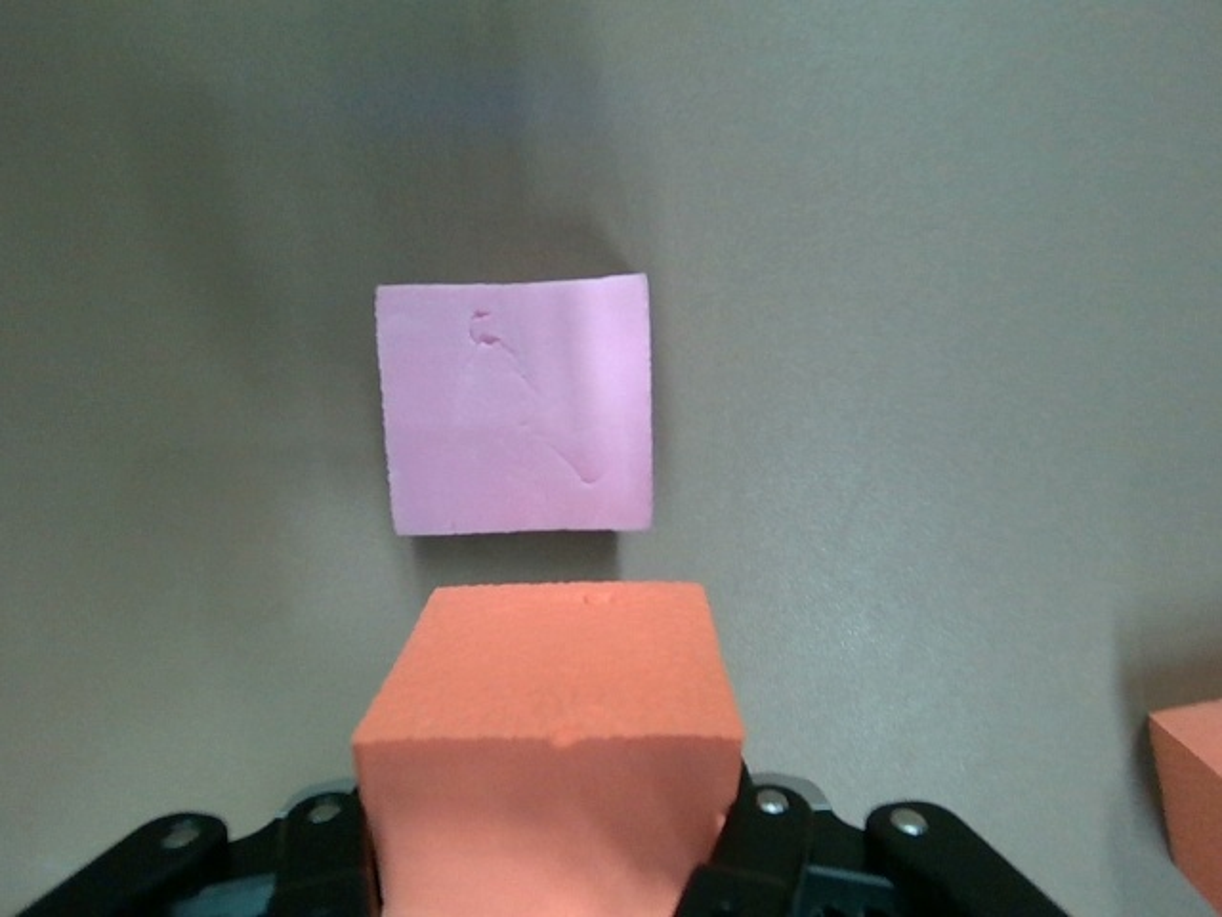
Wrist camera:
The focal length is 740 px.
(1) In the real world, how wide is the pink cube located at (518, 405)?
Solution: around 6.5 cm
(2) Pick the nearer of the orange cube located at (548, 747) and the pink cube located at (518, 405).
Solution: the orange cube
